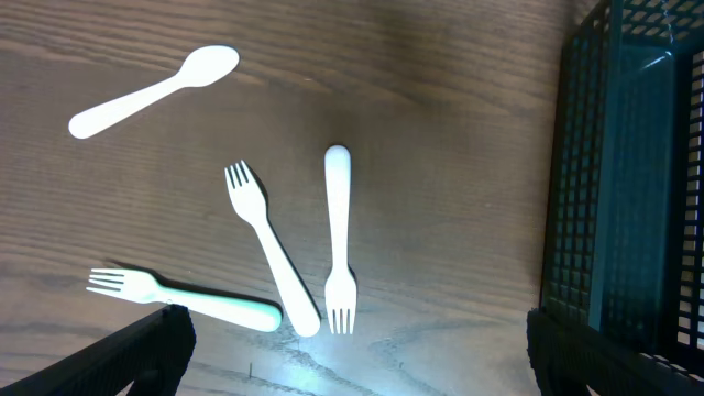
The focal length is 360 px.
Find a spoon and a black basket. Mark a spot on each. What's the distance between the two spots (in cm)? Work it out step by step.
Spoon: pixel (211, 61), depth: about 31.7 cm
Black basket: pixel (622, 264), depth: about 30.4 cm
Offset in the image plane: about 40.0 cm
Depth offset = 31.7 - 30.4 = 1.3 cm
Distance = sqrt(offset in the image plane^2 + depth offset^2) = sqrt(40.0^2 + 1.3^2) = 40.0 cm
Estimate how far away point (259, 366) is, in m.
0.30
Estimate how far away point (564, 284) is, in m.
0.26
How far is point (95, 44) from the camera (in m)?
0.32
